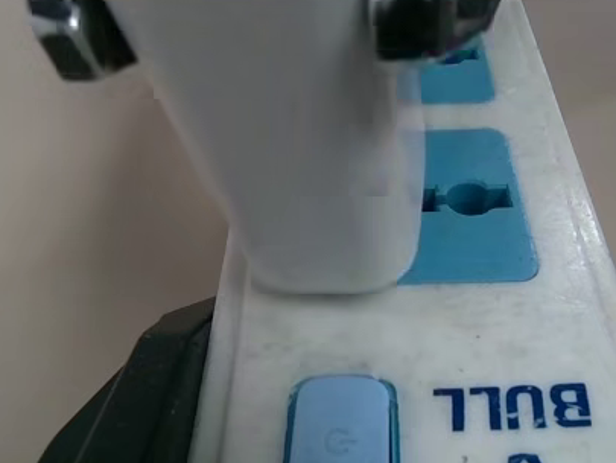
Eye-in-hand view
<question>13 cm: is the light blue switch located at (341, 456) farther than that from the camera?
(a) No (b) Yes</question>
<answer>a</answer>
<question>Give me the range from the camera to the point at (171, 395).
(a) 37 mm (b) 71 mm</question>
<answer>b</answer>
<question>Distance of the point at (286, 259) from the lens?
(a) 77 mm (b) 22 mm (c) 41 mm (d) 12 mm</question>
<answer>a</answer>
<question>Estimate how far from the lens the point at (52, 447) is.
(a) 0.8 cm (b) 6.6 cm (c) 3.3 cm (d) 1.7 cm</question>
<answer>b</answer>
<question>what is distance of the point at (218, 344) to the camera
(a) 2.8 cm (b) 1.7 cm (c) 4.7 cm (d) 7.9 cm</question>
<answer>d</answer>
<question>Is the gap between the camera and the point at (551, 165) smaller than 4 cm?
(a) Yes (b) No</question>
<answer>b</answer>
